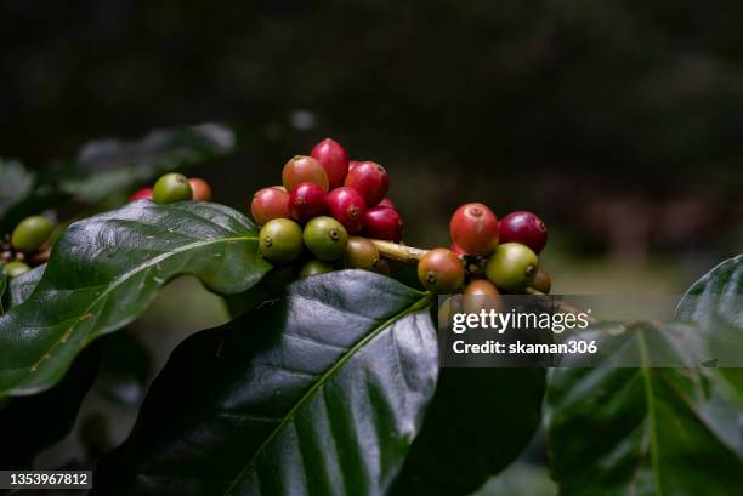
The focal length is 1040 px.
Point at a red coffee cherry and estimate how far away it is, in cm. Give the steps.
Pixel: (475, 229)
Endpoints: (460, 206), (489, 254)
Apparent size = sqrt((489 - 460)**2 + (254 - 206)**2) = 56 px
Actual size ~ 1.5 cm
Depth = focal length * actual size / apparent size = 1040 * 1.5 / 56 = 27.9 cm
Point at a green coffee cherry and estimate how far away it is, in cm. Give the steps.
Pixel: (512, 267)
Endpoints: (486, 274), (538, 260)
Apparent size = sqrt((538 - 486)**2 + (274 - 260)**2) = 54 px
Actual size ~ 1.4 cm
Depth = focal length * actual size / apparent size = 1040 * 1.4 / 54 = 27.0 cm
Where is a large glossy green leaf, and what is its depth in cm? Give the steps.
Pixel: (143, 159)
Endpoints: (62, 182), (233, 132)
Apparent size = sqrt((233 - 62)**2 + (182 - 132)**2) = 178 px
Actual size ~ 7.7 cm
Depth = focal length * actual size / apparent size = 1040 * 7.7 / 178 = 45.0 cm
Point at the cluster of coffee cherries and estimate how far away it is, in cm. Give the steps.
Pixel: (327, 212)
Endpoints: (254, 218), (395, 207)
Apparent size = sqrt((395 - 254)**2 + (218 - 207)**2) = 141 px
Actual size ~ 4.0 cm
Depth = focal length * actual size / apparent size = 1040 * 4.0 / 141 = 29.5 cm
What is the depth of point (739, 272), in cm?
28.5
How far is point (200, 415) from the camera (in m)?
0.267
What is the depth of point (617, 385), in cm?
25.0
